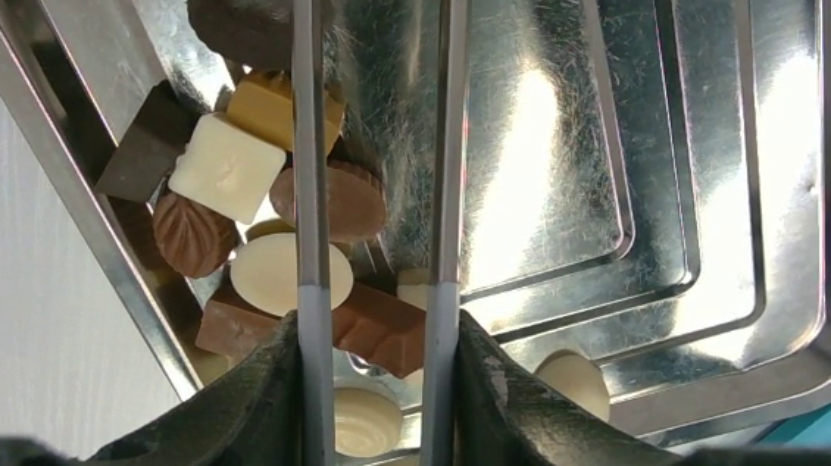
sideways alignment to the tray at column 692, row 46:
right 9.5 centimetres
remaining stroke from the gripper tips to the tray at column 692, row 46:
8.7 centimetres
